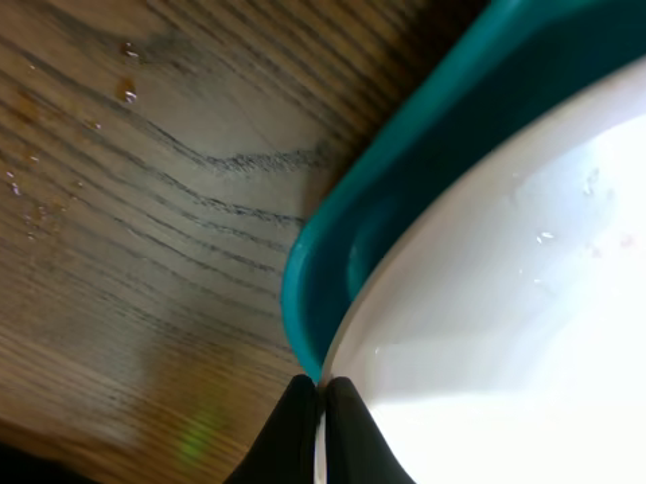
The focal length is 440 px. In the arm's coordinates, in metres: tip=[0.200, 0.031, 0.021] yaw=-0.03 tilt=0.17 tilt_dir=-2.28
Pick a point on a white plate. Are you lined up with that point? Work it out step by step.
White plate: at (561, 269)
Where the gripper would land: (323, 346)
Gap right in the image ≈ 0.054 m
Gap up in the image ≈ 0.020 m
Image right, in the arm's axes = (cos(yaw), sin(yaw)) = (cos(-0.03), sin(-0.03)) = (1.000, -0.030)
Image up, in the arm's axes = (-sin(yaw), cos(yaw)) = (0.030, 1.000)
Move = gap right × image right + gap up × image up = 0.054 × (1.000, -0.030) + 0.020 × (0.030, 1.000) = (0.055, 0.018) m
New position = tip + move = (0.200, 0.031) + (0.055, 0.018) = (0.255, 0.049) m
Length of the move = √(0.055² + 0.018²) = 0.058 m
Lined up (within 0.02 m)? 0.058 ≥ 0.02, so no
